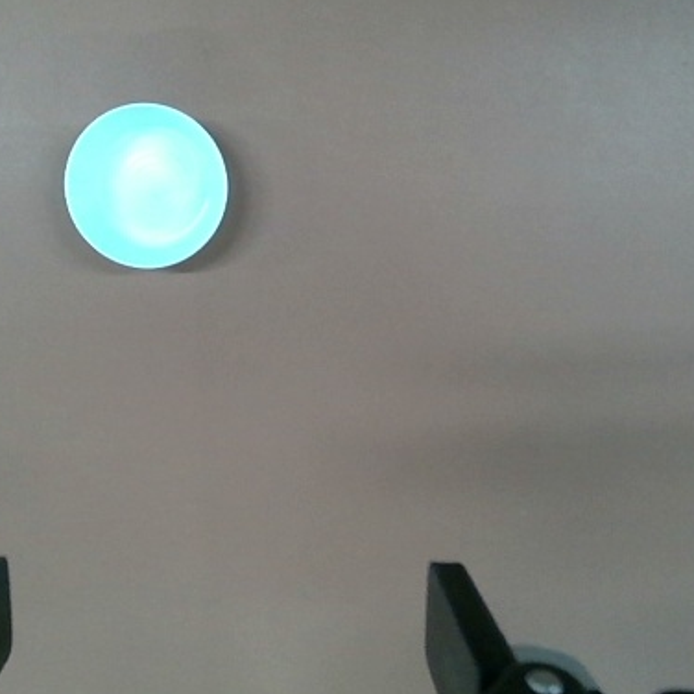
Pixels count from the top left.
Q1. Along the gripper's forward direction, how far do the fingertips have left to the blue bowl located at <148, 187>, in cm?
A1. 40.8 cm.

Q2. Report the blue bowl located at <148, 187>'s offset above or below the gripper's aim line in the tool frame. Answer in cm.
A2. Up: 11.5 cm.

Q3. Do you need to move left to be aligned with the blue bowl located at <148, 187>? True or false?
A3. True.

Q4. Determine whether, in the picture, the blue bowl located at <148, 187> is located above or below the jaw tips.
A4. Above.

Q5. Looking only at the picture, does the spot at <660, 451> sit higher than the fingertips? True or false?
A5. True.

